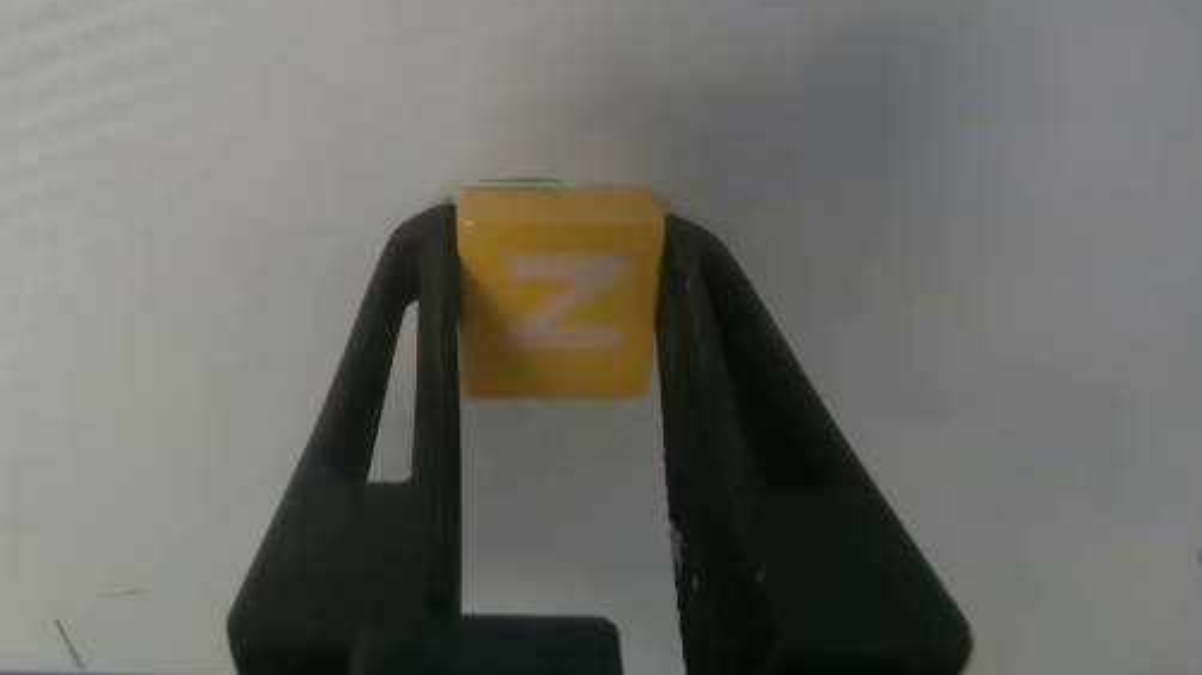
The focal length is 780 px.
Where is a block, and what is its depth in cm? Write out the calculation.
Position in the image: (559, 242)
Edge pixels: (561, 187), (561, 398)
Size in pixels = 398 - 187 = 211 px
Real size ≈ 3.2 cm
Depth = focal length * real size / size in pixels = 780 * 3.2 / 211 = 11.8 cm
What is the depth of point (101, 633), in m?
0.15
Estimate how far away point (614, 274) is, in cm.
11.2
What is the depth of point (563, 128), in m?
0.12
